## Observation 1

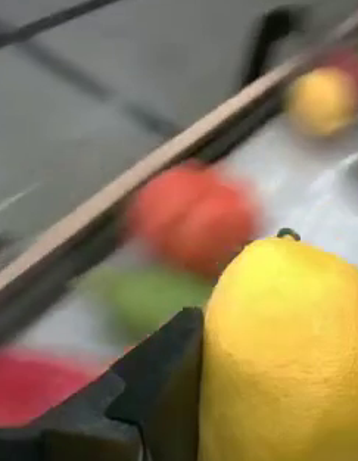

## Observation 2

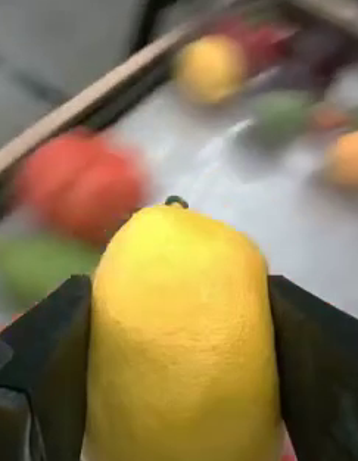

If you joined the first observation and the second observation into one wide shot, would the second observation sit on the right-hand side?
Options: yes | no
yes
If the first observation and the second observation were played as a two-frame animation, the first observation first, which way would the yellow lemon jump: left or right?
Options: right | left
left
